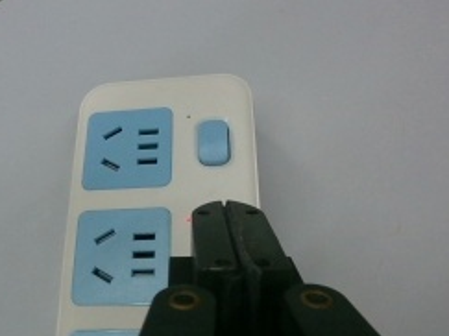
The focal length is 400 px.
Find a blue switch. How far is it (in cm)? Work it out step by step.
Pixel: (213, 128)
Endpoints: (198, 143), (228, 143)
Apparent span = 228 − 198 = 30 px
Physical span ≈ 1.1 cm
Depth = focal length × physical span / apparent span = 400 × 1.1 / 30 = 14.7 cm
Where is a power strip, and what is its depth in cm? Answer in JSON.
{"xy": [167, 156], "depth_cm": 15.0}
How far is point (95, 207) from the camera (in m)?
0.146
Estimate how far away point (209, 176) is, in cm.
14.6
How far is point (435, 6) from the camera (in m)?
0.199
